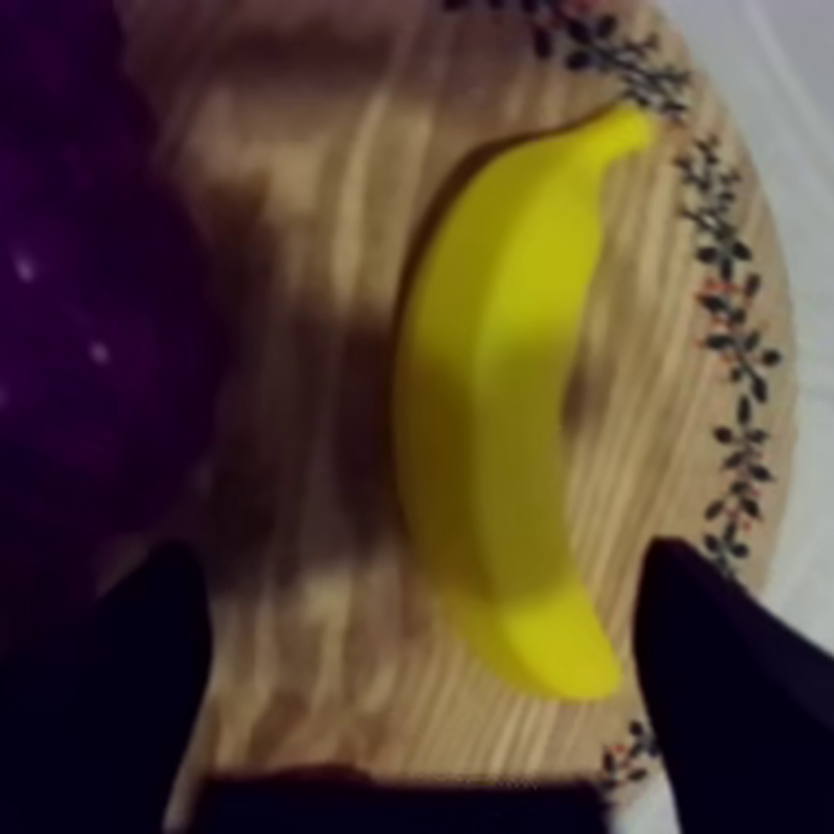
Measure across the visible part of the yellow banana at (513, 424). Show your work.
Actual size: about 12.0 cm
Edge pixels: (498, 676), (531, 140)
Size in pixels = sqrt((531 - 498)^2 + (676 - 140)^2) = 537 px
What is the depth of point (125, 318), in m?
0.116
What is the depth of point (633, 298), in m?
0.211
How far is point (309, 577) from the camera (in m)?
0.194
